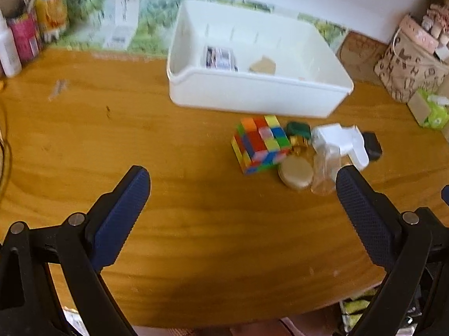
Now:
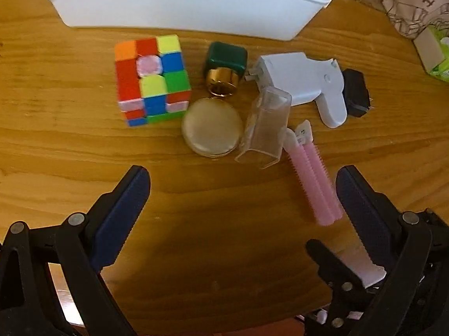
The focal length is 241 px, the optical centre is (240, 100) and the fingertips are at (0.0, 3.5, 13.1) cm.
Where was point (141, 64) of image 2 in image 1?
[261, 133]
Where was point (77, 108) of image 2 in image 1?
[200, 163]
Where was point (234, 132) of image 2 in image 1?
[309, 174]
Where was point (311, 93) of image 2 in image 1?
[347, 148]
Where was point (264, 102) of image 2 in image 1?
[326, 154]
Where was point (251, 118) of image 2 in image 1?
[318, 165]
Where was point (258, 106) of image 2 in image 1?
[324, 157]
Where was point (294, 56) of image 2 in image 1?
[334, 126]
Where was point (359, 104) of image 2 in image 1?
[375, 152]
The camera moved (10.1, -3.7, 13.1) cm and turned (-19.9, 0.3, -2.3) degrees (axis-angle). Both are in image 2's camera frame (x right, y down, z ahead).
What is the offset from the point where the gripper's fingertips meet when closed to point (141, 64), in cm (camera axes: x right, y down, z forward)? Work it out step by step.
In image 1: (261, 133)
Lens distortion: small
With the camera's turn undone = (261, 133) rotated by (19.9, -0.3, 2.3) degrees = (260, 49)
Shift in x = 260 - 141 = 119 px
Pixels from centre = 260 - 240 = 20 px
Depth = (focal length * move right - pixels from centre * move ahead) / shift = (241 * 10.1 - 20 * 13.1) / 119 = (2434.1 - 262) / 119 = 2172.1 / 119 = 18.3 cm
Right of the camera ~ -8.0 cm
Down from the camera ~ -2.9 cm
Offset = (right, down, depth) - fingertips = (-8.0, -2.9, 18.3) - (0.0, 3.5, 13.1) = (-8.0, -6.4, 5.2) cm
Between the fingers? no
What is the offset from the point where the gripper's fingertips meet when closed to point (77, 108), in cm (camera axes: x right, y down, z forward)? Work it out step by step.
In image 1: (200, 163)
Lens distortion: too large to triangulate
Estimated depth ~ 19.3 cm
Right of the camera ~ -15.6 cm
Down from the camera ~ 0.8 cm
Offset = (right, down, depth) - fingertips = (-15.6, 0.8, 19.3) - (0.0, 3.5, 13.1) = (-15.6, -2.7, 6.2) cm
Between the fingers? no
